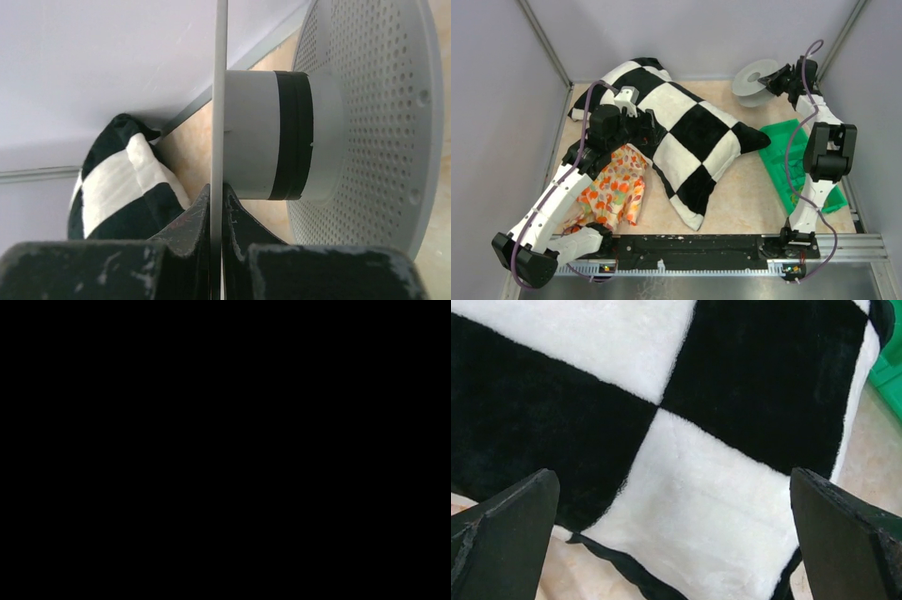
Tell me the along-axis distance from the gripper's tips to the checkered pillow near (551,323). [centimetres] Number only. 11.0
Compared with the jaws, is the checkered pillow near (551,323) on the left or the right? left
